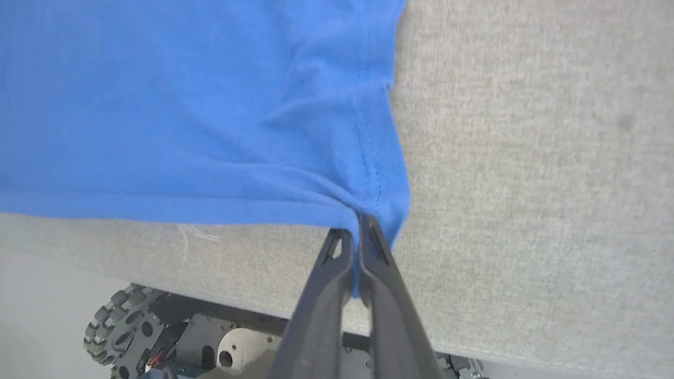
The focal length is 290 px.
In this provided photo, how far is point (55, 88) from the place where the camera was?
0.216 metres

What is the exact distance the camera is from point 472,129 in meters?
0.133

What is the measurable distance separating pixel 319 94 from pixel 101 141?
0.171 metres

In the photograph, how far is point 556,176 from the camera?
0.125m

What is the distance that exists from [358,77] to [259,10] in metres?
0.071

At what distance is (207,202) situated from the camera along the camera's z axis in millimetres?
181

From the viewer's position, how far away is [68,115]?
0.704ft

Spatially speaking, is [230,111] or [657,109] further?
[230,111]

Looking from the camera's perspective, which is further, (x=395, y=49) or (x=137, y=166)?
(x=137, y=166)

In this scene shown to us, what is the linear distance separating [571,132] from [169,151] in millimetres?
222

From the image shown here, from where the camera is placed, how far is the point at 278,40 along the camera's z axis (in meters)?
0.159

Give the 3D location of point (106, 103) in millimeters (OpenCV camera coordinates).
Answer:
(-162, -61, 203)

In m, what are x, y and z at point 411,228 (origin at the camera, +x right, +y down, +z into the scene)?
(0.038, 0.020, 0.146)

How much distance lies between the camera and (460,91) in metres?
0.133

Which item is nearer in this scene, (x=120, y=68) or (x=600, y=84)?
(x=600, y=84)

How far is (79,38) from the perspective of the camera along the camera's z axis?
0.663ft

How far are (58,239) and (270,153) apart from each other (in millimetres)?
227

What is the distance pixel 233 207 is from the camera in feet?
0.567

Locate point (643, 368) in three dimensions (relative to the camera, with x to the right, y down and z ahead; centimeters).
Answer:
(14.8, 8.7, 12.6)

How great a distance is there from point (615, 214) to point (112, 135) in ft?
0.972

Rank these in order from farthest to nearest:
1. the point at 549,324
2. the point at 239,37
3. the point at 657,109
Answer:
the point at 239,37 > the point at 549,324 > the point at 657,109

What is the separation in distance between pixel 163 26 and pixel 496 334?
262 mm

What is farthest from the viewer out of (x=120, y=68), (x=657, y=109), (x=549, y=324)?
(x=120, y=68)
